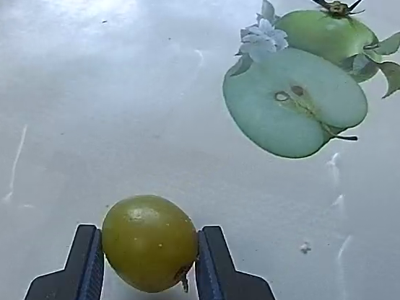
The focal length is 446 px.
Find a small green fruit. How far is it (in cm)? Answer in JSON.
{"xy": [149, 252], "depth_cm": 11.2}
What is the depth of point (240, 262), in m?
0.136
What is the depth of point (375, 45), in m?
0.186
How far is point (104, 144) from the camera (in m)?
0.172
